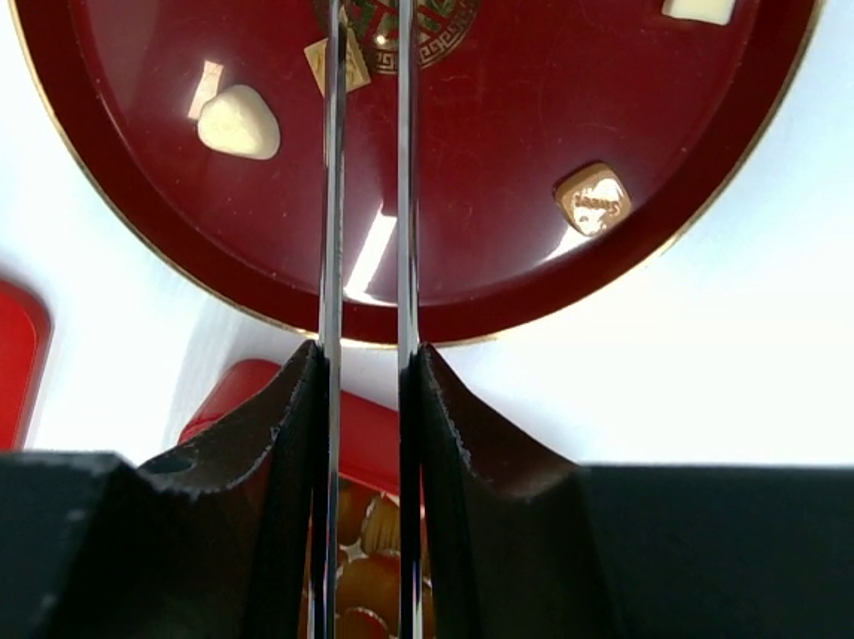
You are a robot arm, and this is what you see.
left or right from the jaws to the glossy red plate located at x=558, y=72 = Right.
the glossy red plate located at x=558, y=72 approach depth from the fingertips = 13 centimetres.
